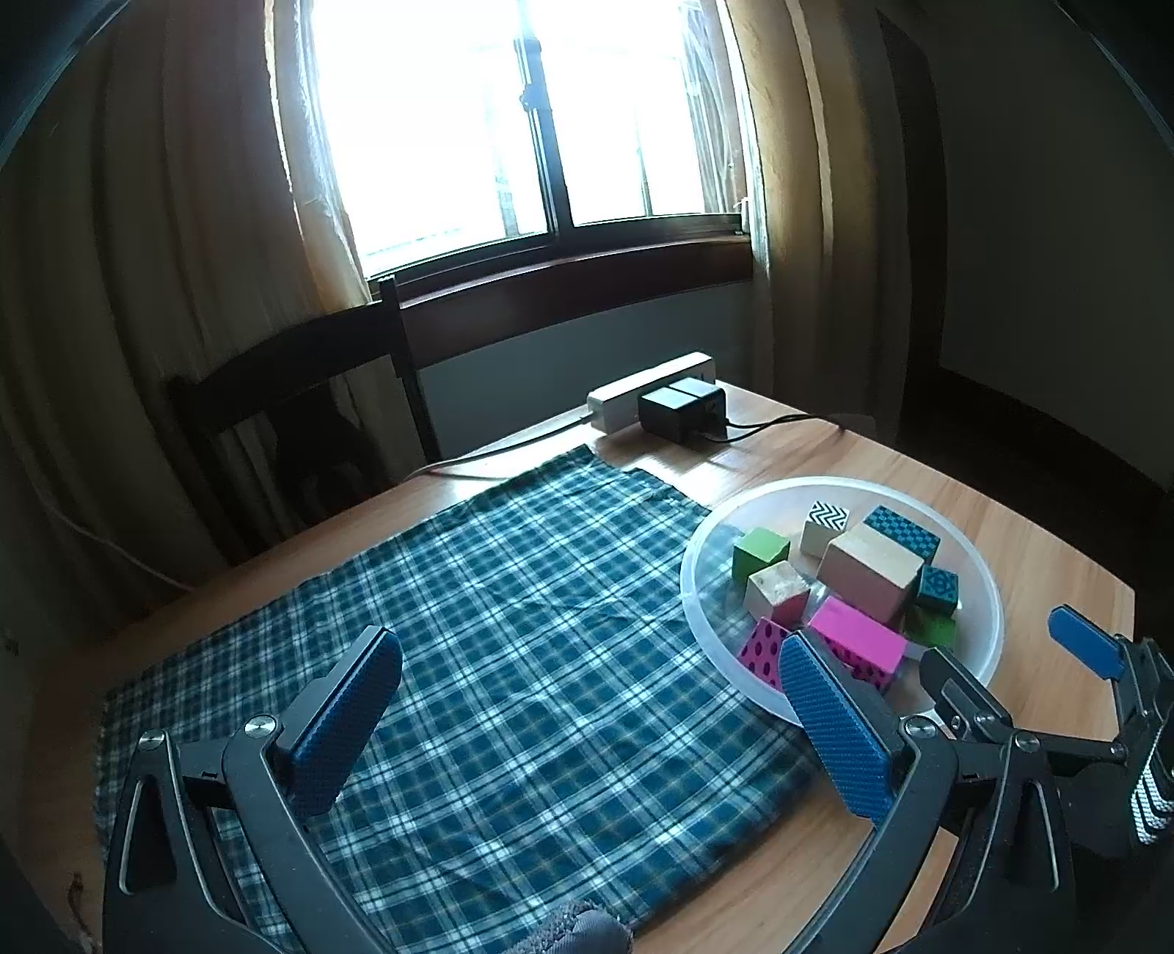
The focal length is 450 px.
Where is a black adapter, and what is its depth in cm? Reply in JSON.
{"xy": [682, 409], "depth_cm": 45.6}
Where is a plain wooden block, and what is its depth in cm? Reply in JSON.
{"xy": [870, 571], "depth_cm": 23.4}
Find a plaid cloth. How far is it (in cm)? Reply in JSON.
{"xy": [560, 746], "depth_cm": 22.3}
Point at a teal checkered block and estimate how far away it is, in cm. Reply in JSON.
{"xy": [899, 528], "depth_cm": 27.2}
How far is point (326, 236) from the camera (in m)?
0.490
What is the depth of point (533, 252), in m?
0.811
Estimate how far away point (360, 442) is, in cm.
64.9
